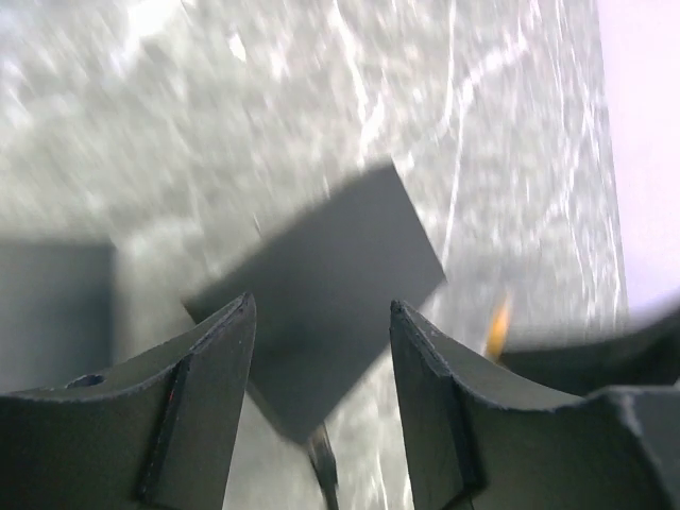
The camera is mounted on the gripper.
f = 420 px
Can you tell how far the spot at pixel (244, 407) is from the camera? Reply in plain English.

The distance from the camera to the spot at pixel (244, 407) is 22.8cm.

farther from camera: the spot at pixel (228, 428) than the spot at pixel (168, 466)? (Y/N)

Y

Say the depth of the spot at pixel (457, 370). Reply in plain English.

The photo places the spot at pixel (457, 370) at a depth of 8.4cm.

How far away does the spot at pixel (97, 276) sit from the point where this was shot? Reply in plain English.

From the lens, the spot at pixel (97, 276) is about 18.7cm away.

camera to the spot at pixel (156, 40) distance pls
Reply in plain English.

The spot at pixel (156, 40) lies at roughly 21.2cm from the camera.

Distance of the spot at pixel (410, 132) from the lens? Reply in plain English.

The camera sees the spot at pixel (410, 132) at a depth of 33.0cm.

